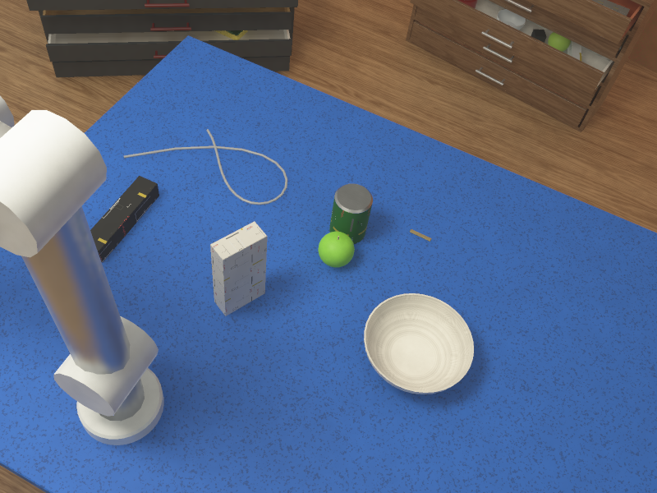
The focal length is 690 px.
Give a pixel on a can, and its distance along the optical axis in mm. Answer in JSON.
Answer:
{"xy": [351, 211], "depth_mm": 1308}

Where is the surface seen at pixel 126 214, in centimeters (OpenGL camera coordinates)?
(-38.9, 6.1, -133.8)

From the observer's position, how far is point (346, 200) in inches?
52.01

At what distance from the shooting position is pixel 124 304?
126.9cm

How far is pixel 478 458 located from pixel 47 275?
29.83 inches

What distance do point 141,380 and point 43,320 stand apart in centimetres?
23.5

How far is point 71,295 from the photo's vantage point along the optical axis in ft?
2.66

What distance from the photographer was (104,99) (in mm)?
2516

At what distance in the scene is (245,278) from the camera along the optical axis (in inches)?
47.95

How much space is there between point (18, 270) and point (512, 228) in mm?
982

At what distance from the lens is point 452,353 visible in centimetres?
125.4

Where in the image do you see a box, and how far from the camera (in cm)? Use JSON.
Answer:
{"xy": [123, 215], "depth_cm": 133.6}

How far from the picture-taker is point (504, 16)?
2613 mm

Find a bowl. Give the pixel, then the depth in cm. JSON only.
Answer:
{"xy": [418, 343], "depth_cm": 127.5}

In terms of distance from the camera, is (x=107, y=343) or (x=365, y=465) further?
(x=365, y=465)

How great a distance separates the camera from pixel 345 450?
3.769 feet

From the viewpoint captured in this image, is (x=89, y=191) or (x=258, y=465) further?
(x=258, y=465)

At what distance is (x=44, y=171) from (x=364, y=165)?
0.93m

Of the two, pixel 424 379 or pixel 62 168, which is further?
pixel 424 379

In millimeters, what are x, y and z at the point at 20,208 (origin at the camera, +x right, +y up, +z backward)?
(-288, 36, -649)
